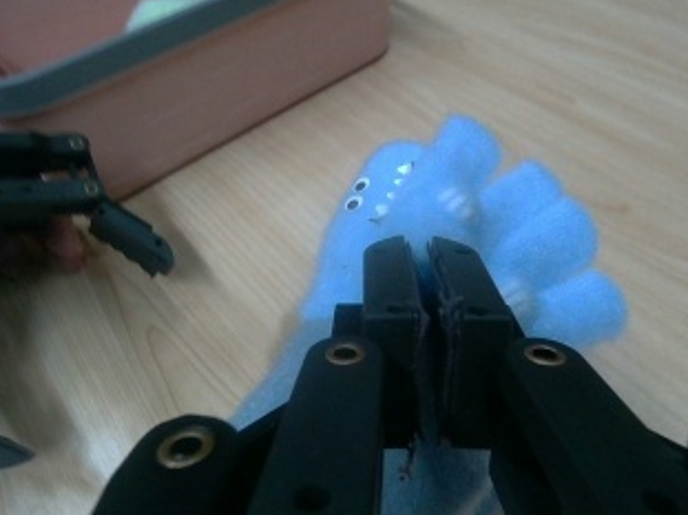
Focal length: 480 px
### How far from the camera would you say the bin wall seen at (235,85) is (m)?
approximately 0.285 m

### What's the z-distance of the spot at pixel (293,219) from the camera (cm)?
approximately 26.8 cm

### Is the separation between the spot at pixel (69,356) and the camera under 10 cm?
no

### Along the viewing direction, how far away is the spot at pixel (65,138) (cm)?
approximately 22.2 cm

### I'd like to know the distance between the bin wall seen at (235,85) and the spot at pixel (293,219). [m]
approximately 0.089 m

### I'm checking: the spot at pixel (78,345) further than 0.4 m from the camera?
no

